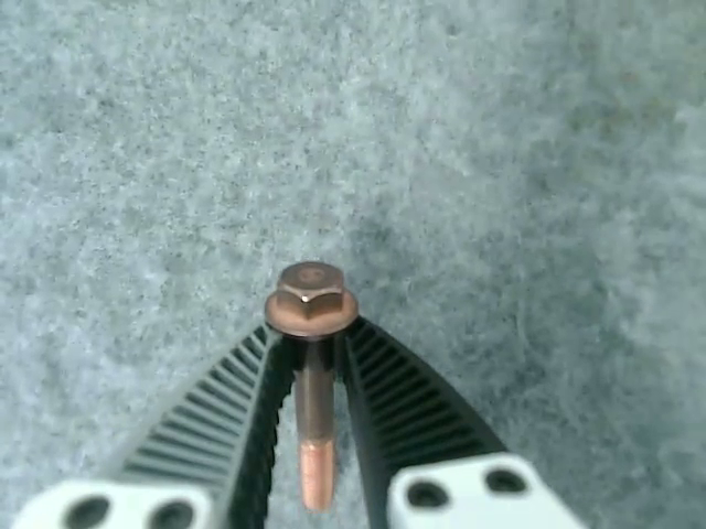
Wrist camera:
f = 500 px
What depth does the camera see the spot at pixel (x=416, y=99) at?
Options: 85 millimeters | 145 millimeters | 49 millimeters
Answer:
145 millimeters
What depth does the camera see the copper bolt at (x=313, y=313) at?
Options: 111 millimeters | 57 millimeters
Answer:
111 millimeters
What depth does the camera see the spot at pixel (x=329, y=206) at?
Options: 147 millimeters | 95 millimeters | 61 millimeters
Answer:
147 millimeters
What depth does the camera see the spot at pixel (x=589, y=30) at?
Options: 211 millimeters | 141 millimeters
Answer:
141 millimeters
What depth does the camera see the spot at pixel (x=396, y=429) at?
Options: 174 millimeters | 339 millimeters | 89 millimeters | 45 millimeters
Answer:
89 millimeters
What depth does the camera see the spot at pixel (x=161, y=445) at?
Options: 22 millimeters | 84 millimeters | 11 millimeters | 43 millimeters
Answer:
84 millimeters
